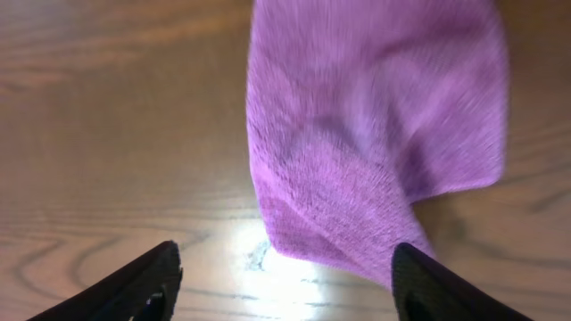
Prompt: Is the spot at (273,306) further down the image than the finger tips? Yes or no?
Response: yes

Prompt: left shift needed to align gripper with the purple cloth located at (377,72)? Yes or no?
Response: no

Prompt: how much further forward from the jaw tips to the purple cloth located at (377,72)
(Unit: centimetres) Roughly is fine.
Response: approx. 13 centimetres

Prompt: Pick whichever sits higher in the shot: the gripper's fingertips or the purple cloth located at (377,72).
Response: the purple cloth located at (377,72)

